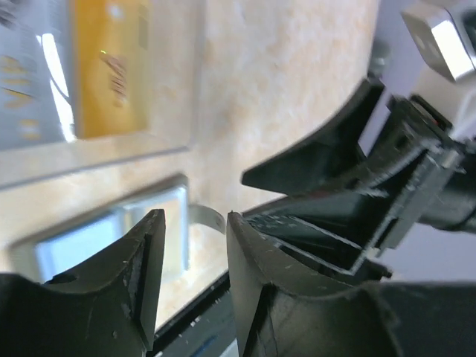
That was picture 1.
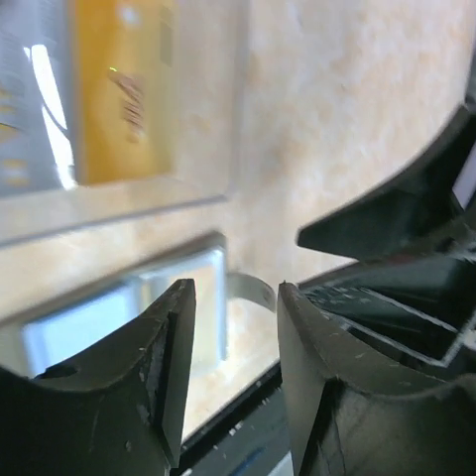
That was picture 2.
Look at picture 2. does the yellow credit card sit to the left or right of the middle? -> Left
